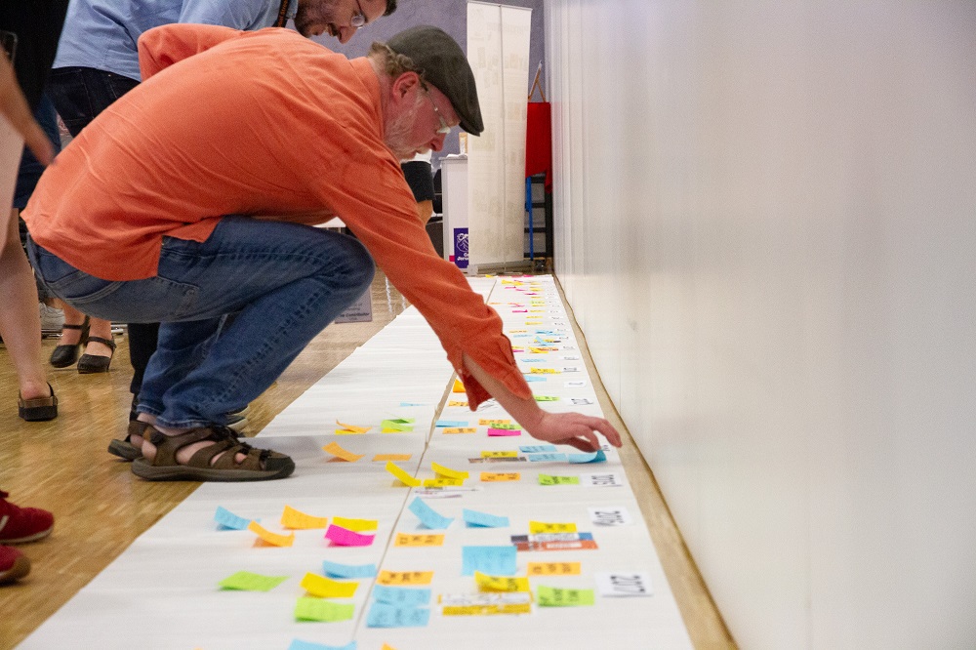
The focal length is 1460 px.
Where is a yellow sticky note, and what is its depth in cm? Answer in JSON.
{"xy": [327, 587], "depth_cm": 195.1}
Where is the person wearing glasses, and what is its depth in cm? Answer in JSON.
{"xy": [254, 229], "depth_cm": 248.7}
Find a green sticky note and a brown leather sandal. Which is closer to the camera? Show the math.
Green sticky note: pixel (251, 582), depth ~ 198.9 cm
Brown leather sandal: pixel (206, 456), depth ~ 251.8 cm
Depths: 198.9 < 251.8
Closer: green sticky note
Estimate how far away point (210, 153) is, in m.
2.393
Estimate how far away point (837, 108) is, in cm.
146.8
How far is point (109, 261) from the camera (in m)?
2.376
